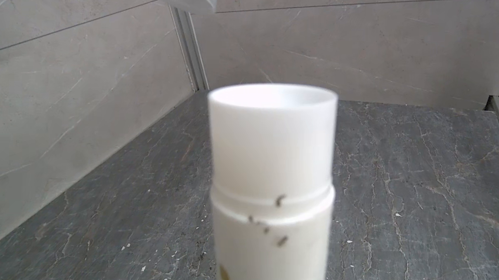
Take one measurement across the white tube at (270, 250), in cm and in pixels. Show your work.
Physical size ≈ 2.1 cm
Edge pixels: (216, 250), (327, 250)
Apparent size = 327 - 216 = 111 px
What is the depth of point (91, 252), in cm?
38.4
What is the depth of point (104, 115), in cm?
58.8
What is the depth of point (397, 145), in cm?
48.3
